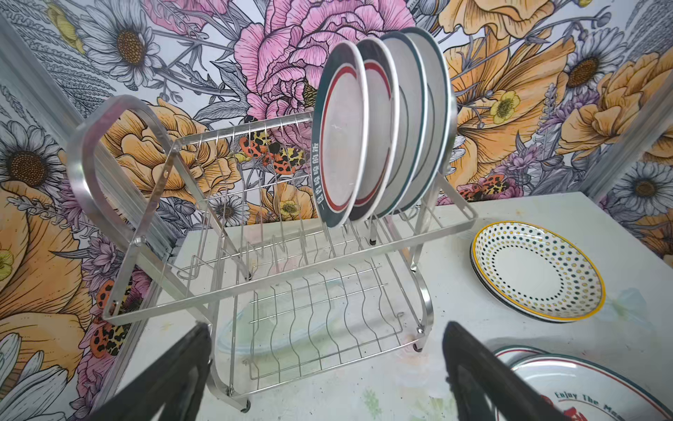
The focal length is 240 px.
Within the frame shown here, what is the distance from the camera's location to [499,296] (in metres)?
0.432

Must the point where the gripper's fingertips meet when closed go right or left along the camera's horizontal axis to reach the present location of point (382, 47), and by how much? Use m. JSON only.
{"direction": "right", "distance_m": 0.045}

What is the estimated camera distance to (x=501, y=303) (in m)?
0.467

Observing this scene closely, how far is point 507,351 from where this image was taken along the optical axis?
40.4cm

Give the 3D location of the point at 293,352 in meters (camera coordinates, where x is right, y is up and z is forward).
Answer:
(-0.064, -0.259, 0.439)

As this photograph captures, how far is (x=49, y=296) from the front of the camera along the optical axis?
1.303 feet

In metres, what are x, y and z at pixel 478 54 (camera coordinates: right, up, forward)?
(0.278, 0.256, 0.436)

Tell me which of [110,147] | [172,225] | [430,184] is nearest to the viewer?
[430,184]

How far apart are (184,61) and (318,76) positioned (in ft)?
0.765

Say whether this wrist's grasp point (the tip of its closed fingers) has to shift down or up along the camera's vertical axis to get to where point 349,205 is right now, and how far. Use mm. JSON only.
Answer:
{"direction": "up", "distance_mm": 49}

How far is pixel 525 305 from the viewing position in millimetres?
431

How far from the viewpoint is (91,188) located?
0.186m

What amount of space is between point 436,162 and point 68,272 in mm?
626

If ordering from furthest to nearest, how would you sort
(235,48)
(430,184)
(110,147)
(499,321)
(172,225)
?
(172,225), (110,147), (499,321), (235,48), (430,184)

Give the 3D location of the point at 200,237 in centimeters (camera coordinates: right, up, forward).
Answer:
(-35.2, -8.8, 65.5)

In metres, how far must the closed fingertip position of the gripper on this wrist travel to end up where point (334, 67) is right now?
0.254

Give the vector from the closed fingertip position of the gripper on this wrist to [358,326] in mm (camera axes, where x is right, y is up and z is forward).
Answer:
(60, -173, 366)

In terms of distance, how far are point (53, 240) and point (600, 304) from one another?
0.936m

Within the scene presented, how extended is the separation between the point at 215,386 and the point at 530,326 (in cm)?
53.2

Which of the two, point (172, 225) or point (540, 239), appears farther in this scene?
point (172, 225)

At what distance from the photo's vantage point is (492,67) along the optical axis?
0.451 m

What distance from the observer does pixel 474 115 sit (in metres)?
0.513

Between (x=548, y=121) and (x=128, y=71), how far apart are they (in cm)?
85.6

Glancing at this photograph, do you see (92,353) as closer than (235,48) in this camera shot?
No

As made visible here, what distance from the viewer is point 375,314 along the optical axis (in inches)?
18.67

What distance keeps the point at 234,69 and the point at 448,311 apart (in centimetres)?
58.5

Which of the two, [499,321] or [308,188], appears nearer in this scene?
[499,321]
